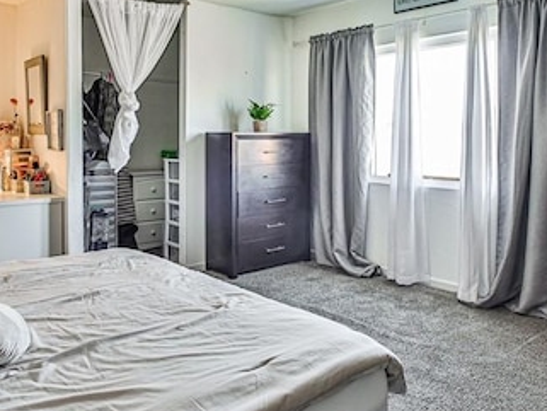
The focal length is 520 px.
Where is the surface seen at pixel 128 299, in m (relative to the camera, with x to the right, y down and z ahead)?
(-0.56, 0.36, 2.16)

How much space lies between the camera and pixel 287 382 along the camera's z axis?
1.46 metres

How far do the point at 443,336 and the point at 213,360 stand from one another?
6.83 feet

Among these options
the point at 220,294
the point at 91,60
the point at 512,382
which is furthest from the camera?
the point at 91,60

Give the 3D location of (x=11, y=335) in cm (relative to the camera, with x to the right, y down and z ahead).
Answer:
(-75, 36, 162)

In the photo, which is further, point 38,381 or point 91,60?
point 91,60

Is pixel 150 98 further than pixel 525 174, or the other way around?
pixel 150 98

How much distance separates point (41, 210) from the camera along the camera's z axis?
4138mm

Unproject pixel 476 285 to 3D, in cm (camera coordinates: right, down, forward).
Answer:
(147, 57, 378)

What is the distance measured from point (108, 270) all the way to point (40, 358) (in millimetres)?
968

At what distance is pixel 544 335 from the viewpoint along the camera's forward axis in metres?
3.21

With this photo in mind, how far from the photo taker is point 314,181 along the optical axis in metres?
5.13

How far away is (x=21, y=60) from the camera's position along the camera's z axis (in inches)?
193

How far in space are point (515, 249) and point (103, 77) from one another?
407cm

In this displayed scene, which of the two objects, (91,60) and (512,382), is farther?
(91,60)

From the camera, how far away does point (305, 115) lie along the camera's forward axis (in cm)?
533

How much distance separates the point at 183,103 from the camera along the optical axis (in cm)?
480

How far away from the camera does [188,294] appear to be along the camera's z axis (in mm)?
2200

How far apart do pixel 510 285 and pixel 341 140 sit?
190 centimetres

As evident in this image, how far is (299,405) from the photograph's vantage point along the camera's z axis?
1430mm

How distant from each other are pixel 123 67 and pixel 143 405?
3509 millimetres

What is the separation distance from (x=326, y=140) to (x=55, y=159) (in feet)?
7.63

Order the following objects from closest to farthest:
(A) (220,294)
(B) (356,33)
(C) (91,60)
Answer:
(A) (220,294) → (B) (356,33) → (C) (91,60)
